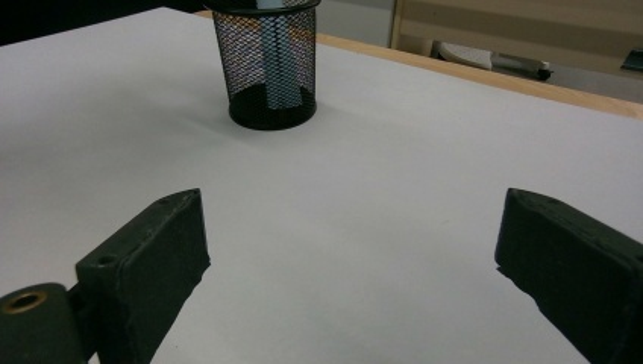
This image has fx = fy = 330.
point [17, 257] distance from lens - 18.7 cm
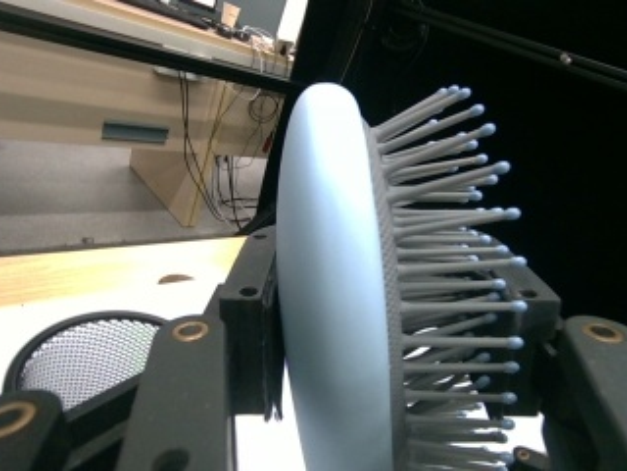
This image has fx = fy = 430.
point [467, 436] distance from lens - 8.2 cm
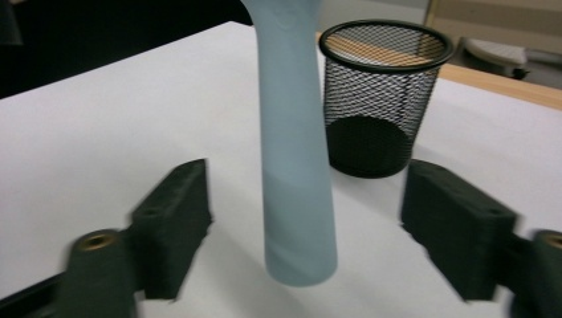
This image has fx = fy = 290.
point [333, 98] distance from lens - 21.3 cm
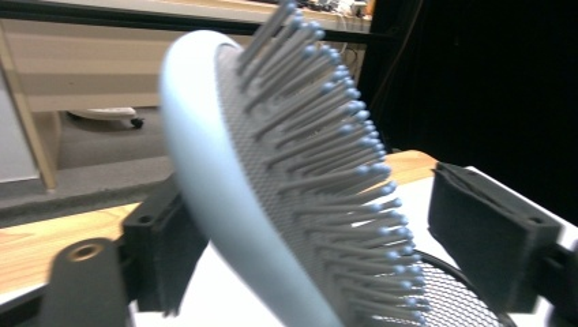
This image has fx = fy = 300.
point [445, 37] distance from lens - 123.9 cm
